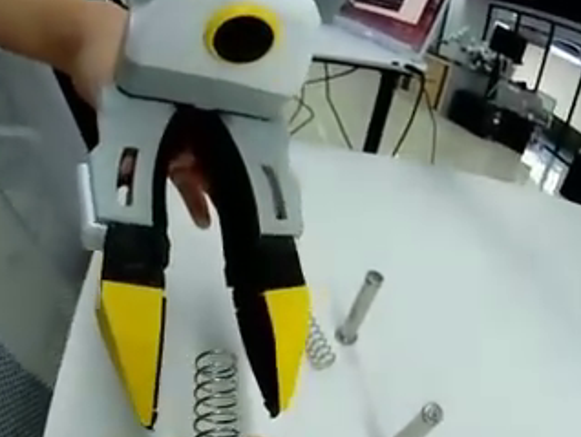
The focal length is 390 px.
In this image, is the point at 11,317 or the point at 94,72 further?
the point at 11,317

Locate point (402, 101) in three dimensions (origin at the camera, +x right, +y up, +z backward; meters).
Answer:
(1.430, 1.453, -4.536)

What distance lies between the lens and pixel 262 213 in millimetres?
156

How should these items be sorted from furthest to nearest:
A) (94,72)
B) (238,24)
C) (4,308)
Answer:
(4,308)
(94,72)
(238,24)

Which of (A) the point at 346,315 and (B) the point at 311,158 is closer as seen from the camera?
(A) the point at 346,315

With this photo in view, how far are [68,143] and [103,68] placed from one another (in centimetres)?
18.1

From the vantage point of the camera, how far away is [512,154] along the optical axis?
179.53 inches

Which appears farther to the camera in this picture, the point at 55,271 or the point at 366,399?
the point at 55,271

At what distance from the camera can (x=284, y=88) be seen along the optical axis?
6.19 inches

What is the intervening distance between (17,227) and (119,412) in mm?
157

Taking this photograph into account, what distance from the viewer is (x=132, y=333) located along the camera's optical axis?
11.3 cm

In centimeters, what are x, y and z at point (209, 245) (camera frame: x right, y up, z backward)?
(-6.9, -2.3, -32.3)

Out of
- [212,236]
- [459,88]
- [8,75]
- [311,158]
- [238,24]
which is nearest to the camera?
[238,24]

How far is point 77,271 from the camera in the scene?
284mm

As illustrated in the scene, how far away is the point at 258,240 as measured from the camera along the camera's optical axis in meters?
0.150

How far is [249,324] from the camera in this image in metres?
0.146

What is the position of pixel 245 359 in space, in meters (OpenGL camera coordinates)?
(-0.026, -0.088, -0.232)

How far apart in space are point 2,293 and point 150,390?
16.9 centimetres

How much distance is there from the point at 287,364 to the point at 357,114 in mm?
3668

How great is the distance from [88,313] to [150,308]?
0.147 metres

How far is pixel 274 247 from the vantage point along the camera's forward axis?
0.153 meters

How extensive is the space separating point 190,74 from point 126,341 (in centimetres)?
10.1

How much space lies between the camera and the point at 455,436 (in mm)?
212
